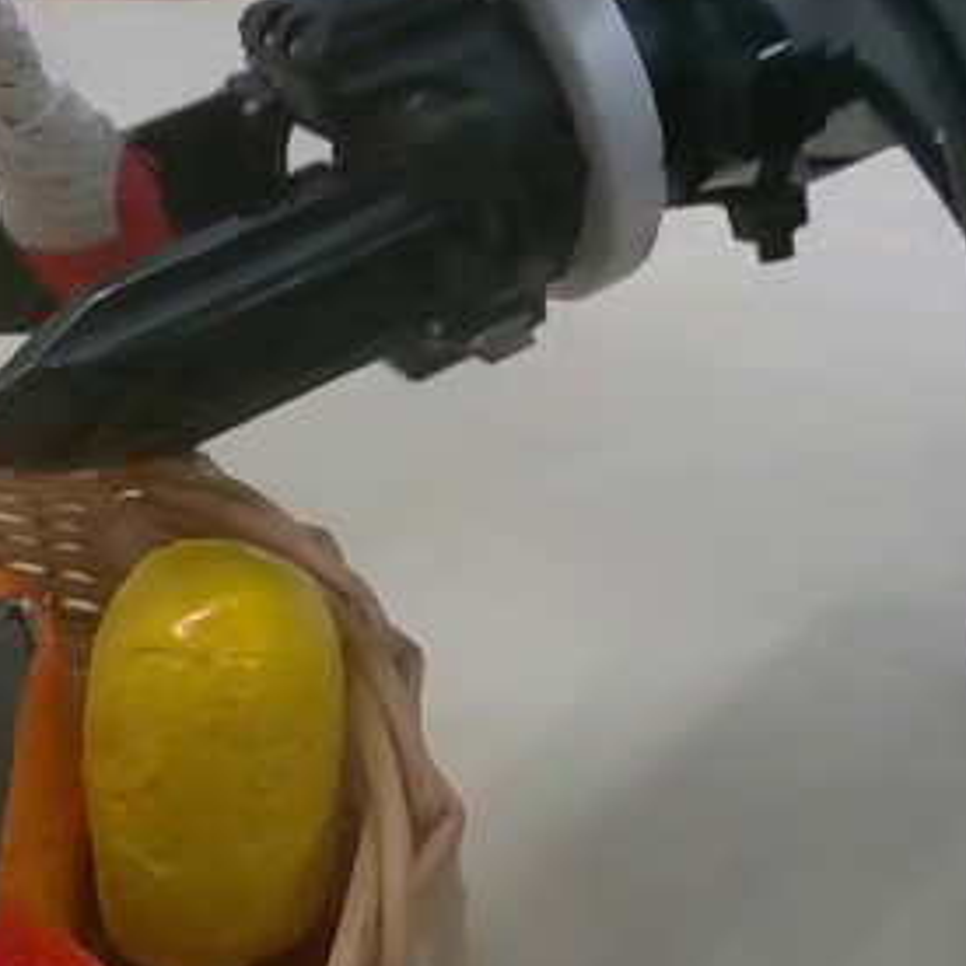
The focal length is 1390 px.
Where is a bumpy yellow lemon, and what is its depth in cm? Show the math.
Pixel: (215, 691)
Edges: (85, 759), (337, 759)
Size in pixels = 337 − 85 = 252 px
True size ≈ 4.1 cm
Depth = focal length × true size ÷ size in pixels = 1390 × 4.1 ÷ 252 = 22.6 cm
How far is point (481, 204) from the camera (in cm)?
20.2
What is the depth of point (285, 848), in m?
0.22
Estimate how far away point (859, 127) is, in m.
0.23
